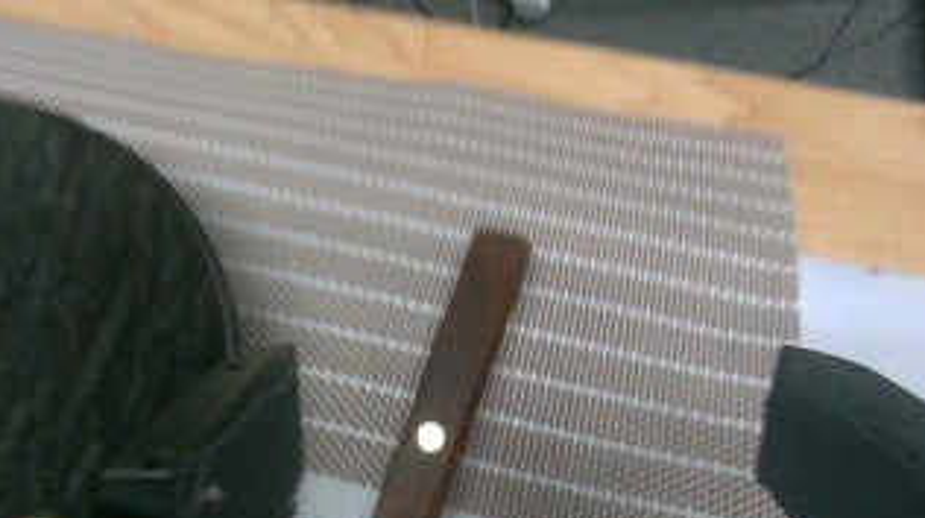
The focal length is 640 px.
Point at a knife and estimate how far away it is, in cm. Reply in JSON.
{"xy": [440, 417], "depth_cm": 14.8}
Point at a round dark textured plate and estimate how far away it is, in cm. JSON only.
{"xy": [39, 317], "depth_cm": 15.4}
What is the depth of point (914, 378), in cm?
16.4
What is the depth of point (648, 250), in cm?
18.2
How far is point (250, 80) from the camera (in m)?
0.229
